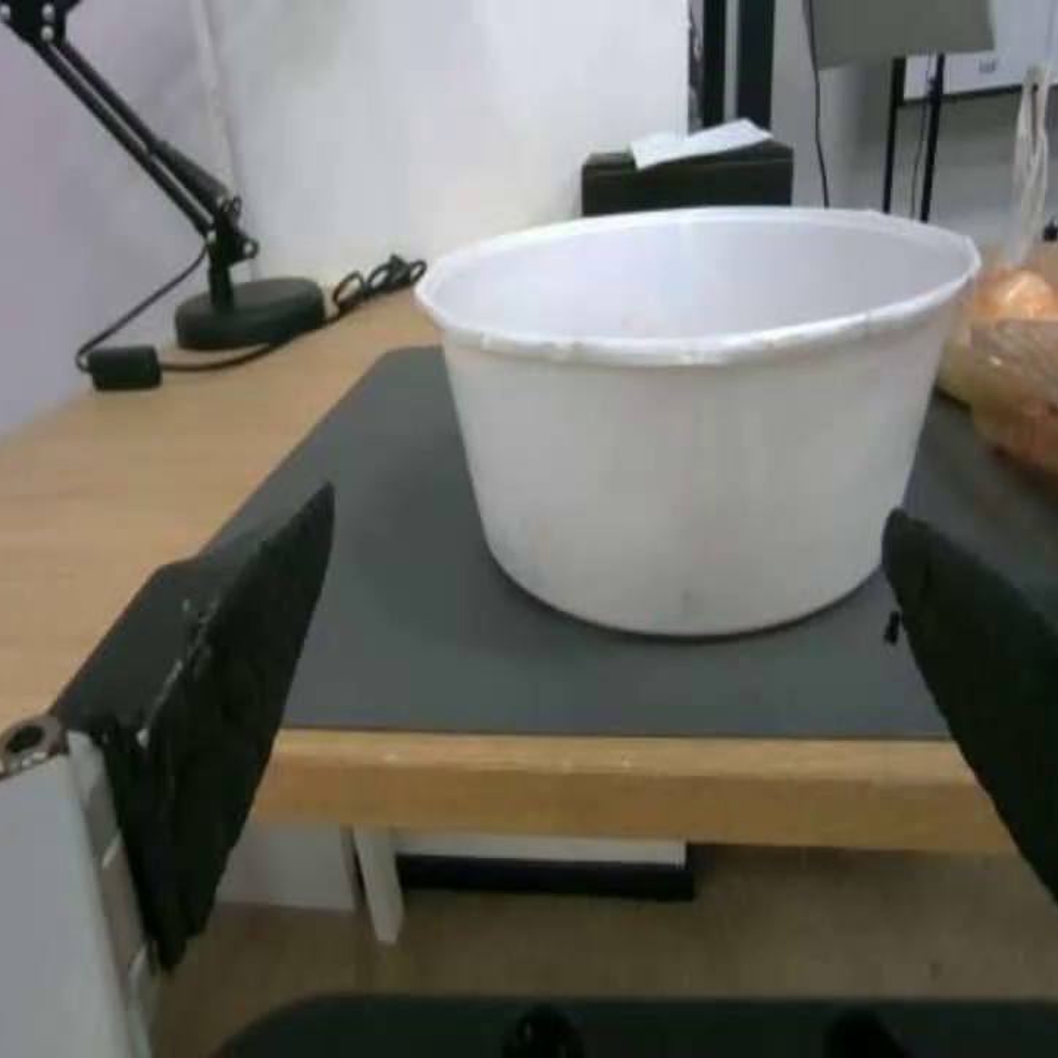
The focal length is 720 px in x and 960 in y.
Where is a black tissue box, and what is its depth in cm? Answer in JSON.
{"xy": [754, 174], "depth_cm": 64.1}
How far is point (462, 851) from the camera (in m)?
1.16
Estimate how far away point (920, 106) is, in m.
2.44
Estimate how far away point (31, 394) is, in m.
0.96
